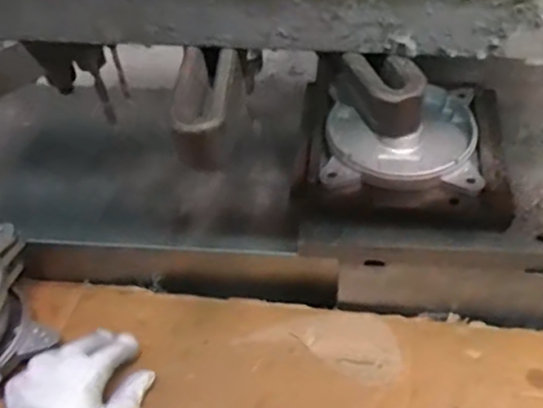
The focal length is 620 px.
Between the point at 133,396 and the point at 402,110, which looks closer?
the point at 402,110

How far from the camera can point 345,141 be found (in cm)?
58.5

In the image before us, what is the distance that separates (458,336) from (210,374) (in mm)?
238

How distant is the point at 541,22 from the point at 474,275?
28.8 cm

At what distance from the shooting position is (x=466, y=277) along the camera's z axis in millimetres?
555

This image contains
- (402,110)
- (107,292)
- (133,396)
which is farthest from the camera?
(107,292)

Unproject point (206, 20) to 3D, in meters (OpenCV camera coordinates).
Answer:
(-0.032, -0.095, 0.345)

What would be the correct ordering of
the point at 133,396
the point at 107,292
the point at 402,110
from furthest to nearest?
the point at 107,292 → the point at 133,396 → the point at 402,110

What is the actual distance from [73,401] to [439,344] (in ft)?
1.072

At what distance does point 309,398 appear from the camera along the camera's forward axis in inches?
20.64

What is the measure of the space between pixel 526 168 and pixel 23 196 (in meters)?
0.490

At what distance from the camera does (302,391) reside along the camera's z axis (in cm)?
53.1

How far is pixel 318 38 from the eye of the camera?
1.116ft

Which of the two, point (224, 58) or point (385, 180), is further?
point (385, 180)

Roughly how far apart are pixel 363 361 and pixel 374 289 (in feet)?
0.235

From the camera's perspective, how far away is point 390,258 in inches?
21.56

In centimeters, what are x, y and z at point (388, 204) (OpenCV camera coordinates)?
(10.7, 0.1, 54.9)

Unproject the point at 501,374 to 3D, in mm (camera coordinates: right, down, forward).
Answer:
(210, 155, 530)

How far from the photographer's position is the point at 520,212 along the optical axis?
54.4 centimetres

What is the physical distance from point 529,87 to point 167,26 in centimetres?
46.7

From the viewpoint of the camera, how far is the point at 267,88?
98.2 cm

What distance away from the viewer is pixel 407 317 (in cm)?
59.3
